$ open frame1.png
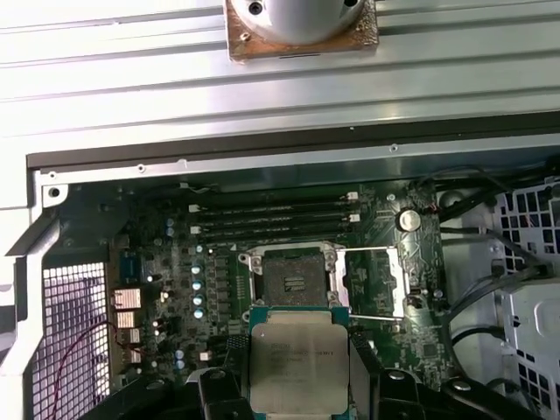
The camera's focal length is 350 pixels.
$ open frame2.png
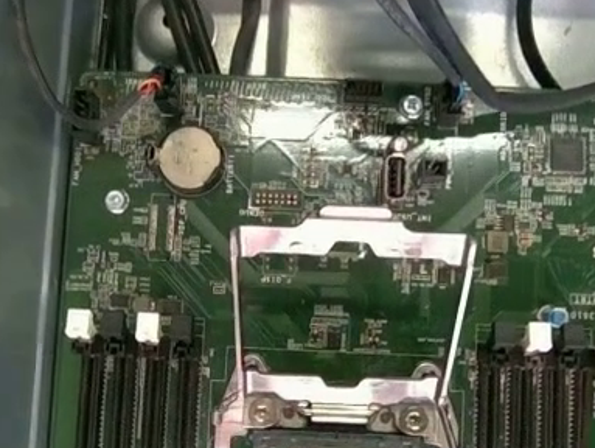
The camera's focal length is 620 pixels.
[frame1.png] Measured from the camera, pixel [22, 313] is 201 millimetres away.
